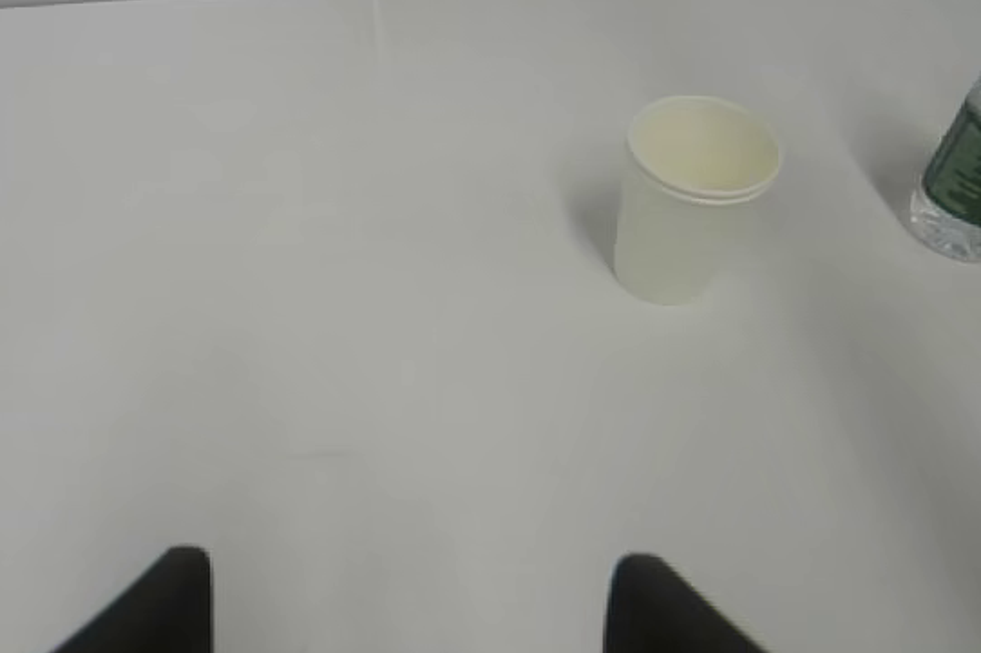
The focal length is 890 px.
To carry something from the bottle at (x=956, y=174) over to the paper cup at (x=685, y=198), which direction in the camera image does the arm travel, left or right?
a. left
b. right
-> a
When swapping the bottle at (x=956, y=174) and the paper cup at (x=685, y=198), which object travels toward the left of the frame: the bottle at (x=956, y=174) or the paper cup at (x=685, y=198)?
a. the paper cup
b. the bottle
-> b
